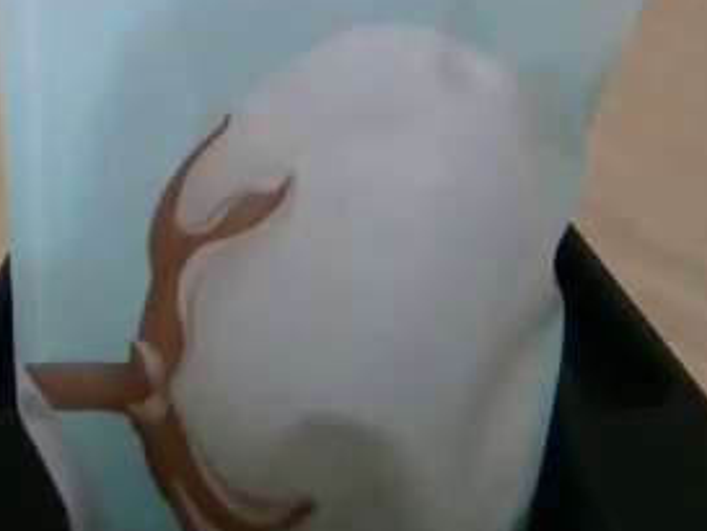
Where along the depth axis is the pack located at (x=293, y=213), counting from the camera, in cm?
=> 6.9 centimeters.
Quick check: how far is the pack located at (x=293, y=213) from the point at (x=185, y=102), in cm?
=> 1.3 centimeters.
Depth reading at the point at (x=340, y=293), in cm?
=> 7.0 centimeters.
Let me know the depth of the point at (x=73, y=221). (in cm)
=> 6.9 centimeters.
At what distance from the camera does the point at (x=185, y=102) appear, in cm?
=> 6.8 centimeters.
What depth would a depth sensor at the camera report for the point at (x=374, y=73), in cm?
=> 7.0 centimeters.
